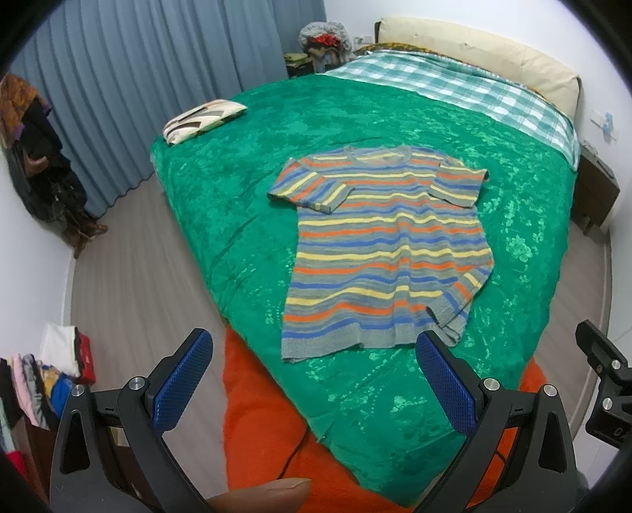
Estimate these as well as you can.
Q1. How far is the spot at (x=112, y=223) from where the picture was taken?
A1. Around 148.4cm.

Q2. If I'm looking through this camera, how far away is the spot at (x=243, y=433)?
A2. Approximately 31.8cm.

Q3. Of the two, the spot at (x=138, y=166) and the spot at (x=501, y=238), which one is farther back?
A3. Probably the spot at (x=138, y=166).

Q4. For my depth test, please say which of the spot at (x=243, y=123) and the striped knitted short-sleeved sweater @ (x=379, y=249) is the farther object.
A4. It would be the spot at (x=243, y=123).

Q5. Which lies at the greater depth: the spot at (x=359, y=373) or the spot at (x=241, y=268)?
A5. Probably the spot at (x=241, y=268).

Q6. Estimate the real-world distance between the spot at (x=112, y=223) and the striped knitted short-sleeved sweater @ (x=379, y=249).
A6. Estimated: 209.0cm.

